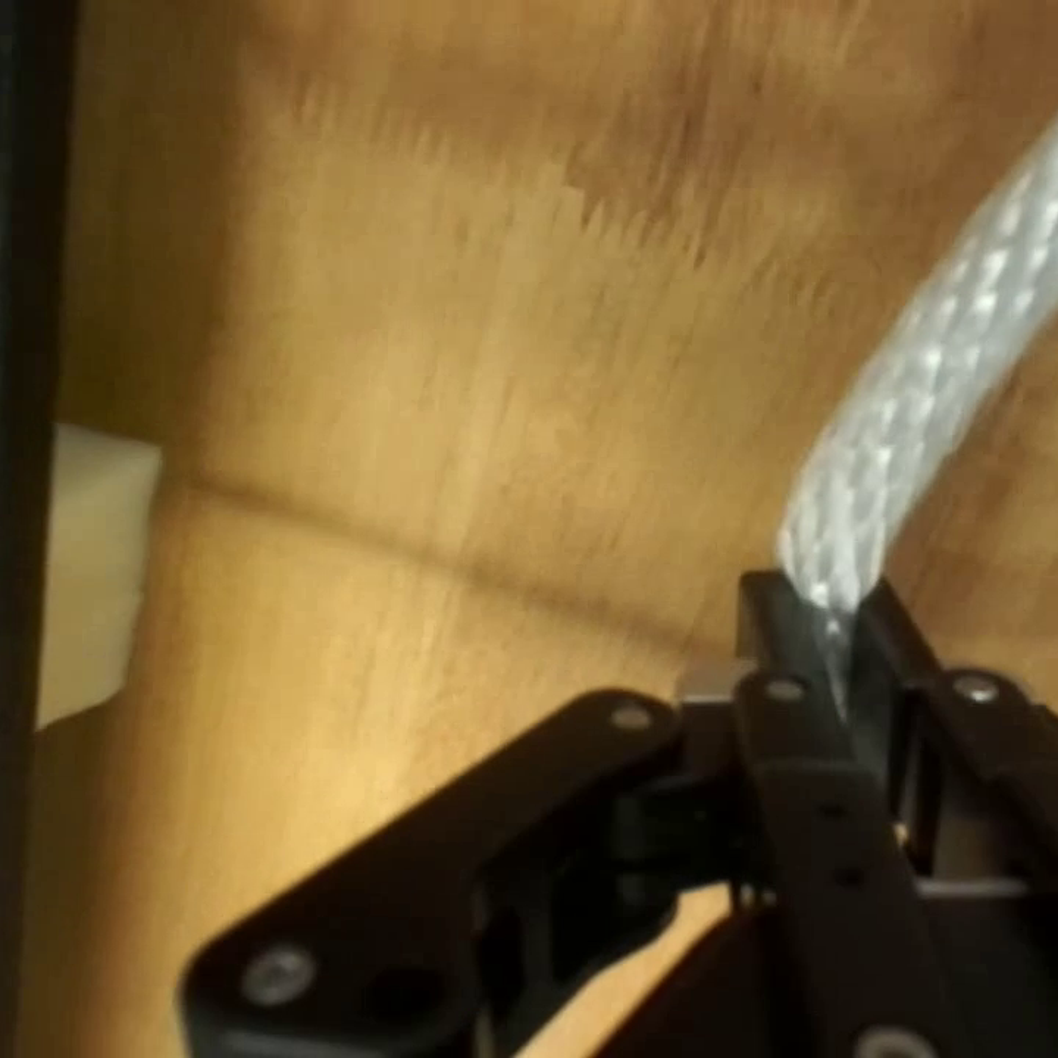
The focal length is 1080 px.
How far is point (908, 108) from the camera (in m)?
0.156
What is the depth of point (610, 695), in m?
0.122
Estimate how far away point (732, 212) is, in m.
0.165
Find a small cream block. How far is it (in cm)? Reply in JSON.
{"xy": [91, 579], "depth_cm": 19.0}
